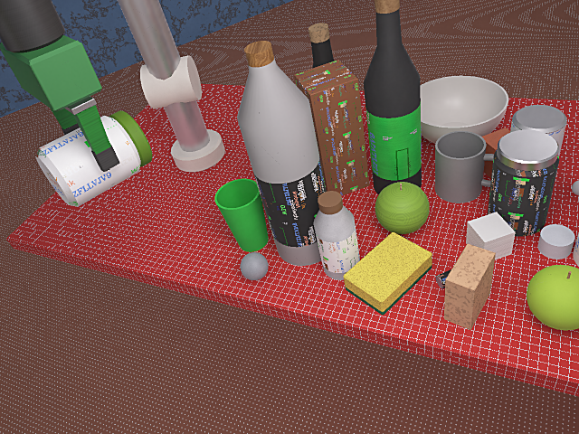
How far is the bottle located at column 393, row 104 away from the bowl located at column 460, row 106? Answer in millimeters. Number only. 291
In this picture, how far from the camera is pixel column 31, row 66? Answer in millimeters. Number only. 410
i need the depth for the block located at column 491, row 234
Answer in millimeters. Number only. 631
Give me the direct distance from the sponge located at column 387, row 272 to pixel column 428, row 183. Answer in millimeters. Number only. 217
Give the depth of the bottle located at column 393, row 104 relative to the camera. Answer in millimeters. Number only. 656
Which would the camera see as farther away: pixel column 260, row 187 or the bowl located at column 460, row 106? bowl located at column 460, row 106
